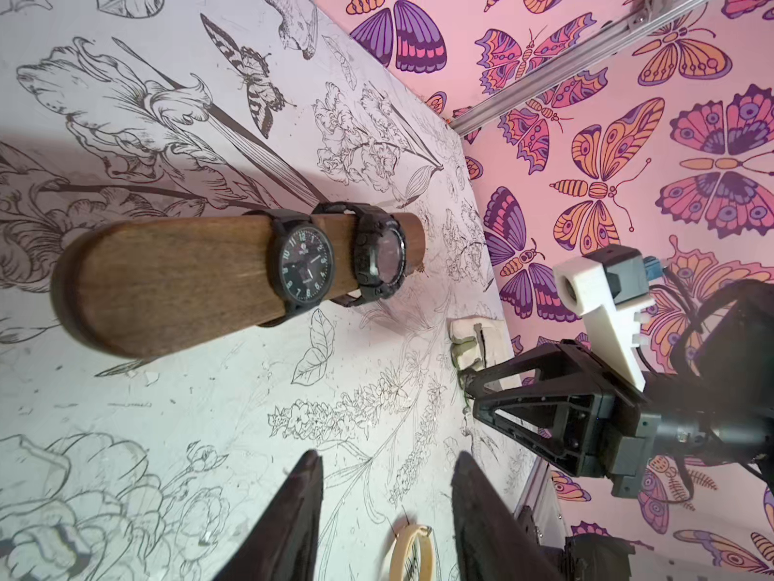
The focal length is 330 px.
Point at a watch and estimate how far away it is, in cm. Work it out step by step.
Location: (381, 236)
Endpoints: (353, 203), (376, 299)
Span in the image = sqrt((376 - 353)**2 + (299 - 203)**2) = 99 px
Physical span ~ 6.3 cm
Depth = focal length * physical span / span in the image = 330 * 6.3 / 99 = 21.0 cm
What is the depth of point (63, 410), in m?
0.15
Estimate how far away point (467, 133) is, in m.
0.82
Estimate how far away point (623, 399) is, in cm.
20.9
